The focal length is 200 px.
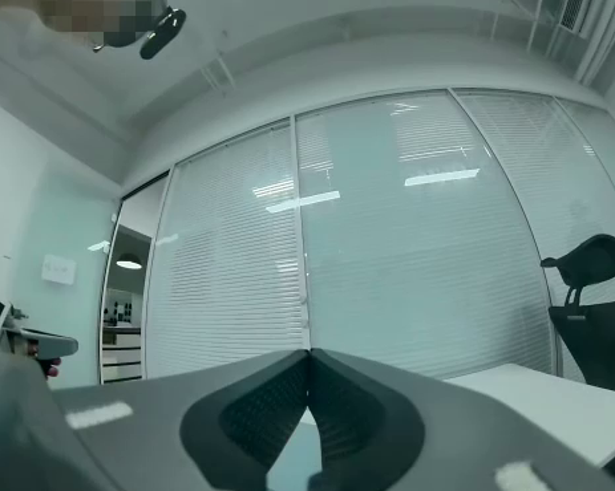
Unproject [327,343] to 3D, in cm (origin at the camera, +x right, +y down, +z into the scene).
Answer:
(7.9, 38.7, 74.3)

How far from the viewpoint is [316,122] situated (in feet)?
3.758

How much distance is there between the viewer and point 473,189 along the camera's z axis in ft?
2.484

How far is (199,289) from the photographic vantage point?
1.001 meters

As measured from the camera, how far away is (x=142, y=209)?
164.3cm

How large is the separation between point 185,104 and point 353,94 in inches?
78.89

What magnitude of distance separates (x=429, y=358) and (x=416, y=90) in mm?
1491

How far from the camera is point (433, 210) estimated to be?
0.785m

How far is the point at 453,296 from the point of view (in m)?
0.661

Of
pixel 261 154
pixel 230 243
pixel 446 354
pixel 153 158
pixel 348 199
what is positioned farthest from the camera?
pixel 153 158

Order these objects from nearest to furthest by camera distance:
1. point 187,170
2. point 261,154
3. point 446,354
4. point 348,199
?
point 446,354 → point 348,199 → point 261,154 → point 187,170

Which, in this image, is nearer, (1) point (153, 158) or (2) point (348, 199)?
(2) point (348, 199)

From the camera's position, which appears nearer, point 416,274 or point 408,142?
point 416,274

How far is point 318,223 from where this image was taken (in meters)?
0.920

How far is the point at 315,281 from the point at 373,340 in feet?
1.089

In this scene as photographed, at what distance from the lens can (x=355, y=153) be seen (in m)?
0.991

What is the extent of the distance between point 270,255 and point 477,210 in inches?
38.37

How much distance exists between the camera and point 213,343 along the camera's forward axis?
87.7 cm

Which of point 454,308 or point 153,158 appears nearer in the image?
point 454,308

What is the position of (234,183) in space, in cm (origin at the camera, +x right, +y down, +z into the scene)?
(-45.4, -38.7, 118.6)

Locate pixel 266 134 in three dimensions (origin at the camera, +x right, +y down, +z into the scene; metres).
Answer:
(-0.281, -0.761, 1.267)

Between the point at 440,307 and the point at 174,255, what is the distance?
1.447 metres

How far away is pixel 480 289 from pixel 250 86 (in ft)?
7.336
